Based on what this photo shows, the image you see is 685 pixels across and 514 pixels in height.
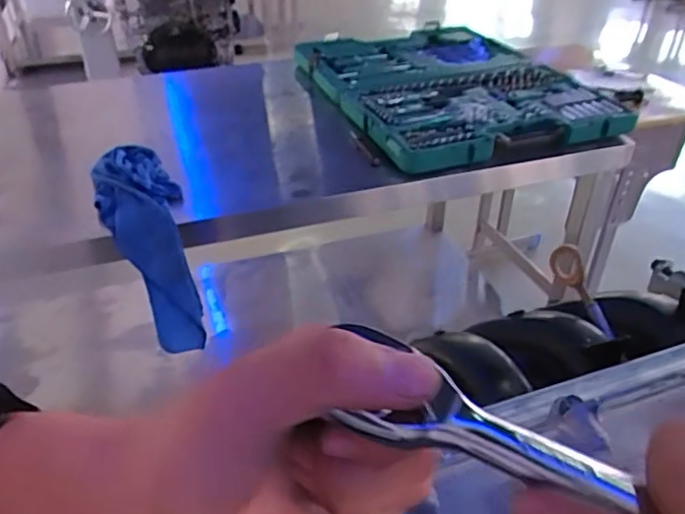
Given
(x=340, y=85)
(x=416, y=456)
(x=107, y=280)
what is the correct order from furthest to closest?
1. (x=107, y=280)
2. (x=340, y=85)
3. (x=416, y=456)

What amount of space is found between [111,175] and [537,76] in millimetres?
946

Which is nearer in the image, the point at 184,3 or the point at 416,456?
the point at 416,456

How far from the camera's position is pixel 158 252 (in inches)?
39.52

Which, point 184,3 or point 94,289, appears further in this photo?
point 184,3

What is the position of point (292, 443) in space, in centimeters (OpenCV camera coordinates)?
(-1.6, 5.9, 19.1)

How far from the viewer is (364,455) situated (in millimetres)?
178

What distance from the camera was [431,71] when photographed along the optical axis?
142.5 centimetres

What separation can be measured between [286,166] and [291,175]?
0.06 metres

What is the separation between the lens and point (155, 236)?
98.9cm

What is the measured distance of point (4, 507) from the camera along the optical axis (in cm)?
21.9

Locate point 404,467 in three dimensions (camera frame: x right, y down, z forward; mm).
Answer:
(19, 64, 184)

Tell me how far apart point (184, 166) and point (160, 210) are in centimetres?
51.3

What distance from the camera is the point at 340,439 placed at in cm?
17.5

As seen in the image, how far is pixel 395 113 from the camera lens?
1238mm

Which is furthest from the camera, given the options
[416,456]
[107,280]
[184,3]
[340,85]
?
[184,3]

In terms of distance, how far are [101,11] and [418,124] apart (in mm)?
1941

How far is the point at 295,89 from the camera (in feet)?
4.84

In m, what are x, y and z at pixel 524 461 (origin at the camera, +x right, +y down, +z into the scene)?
(0.048, 0.054, 0.158)

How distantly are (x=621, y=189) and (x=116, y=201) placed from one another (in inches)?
45.85

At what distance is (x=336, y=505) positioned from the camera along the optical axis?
0.20 m

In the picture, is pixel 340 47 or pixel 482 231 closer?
pixel 340 47

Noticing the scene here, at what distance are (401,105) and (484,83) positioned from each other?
0.23 m
